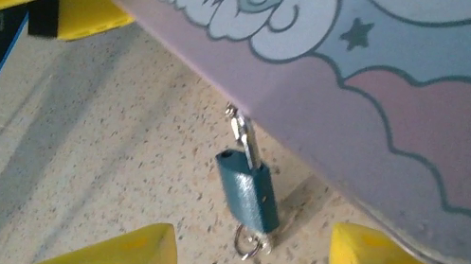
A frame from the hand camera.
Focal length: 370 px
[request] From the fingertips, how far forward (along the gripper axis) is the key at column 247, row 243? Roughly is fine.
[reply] 4 cm
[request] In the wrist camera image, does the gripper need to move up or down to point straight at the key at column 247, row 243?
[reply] Down
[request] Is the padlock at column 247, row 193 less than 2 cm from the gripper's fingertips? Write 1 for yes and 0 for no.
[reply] 0
